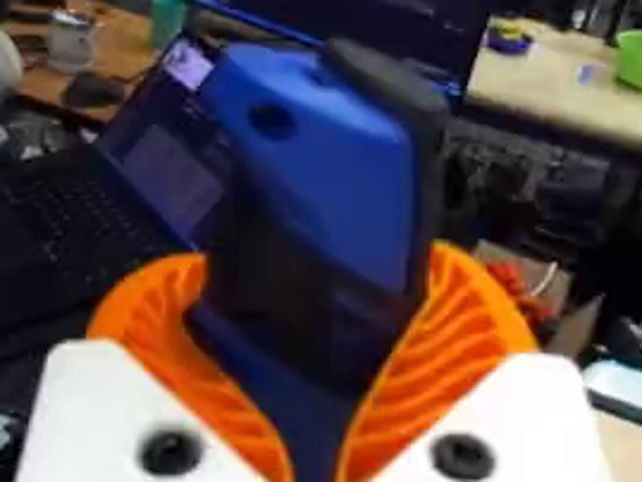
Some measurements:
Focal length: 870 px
Depth-wise, pixel (631, 476) or pixel (478, 168): which comes first?

pixel (631, 476)

Could you work out the distance between pixel (478, 168) and pixel (480, 68) (inches)?

approx. 31.2in

distance from pixel (65, 196) to pixel (588, 184) (inches)?

approx. 86.9in

Let me check the distance from pixel (103, 227) to pixel (631, 476). Measure in inches.

approx. 24.2in

depth of pixel (480, 68)
Measure in inches.

approx. 86.1in

Looking at this photo, is pixel (588, 184) or pixel (103, 227) farther from where the picture was taken?

pixel (588, 184)

Can you tell how far pixel (65, 196) is from the camera (inches)?

approx. 41.3in

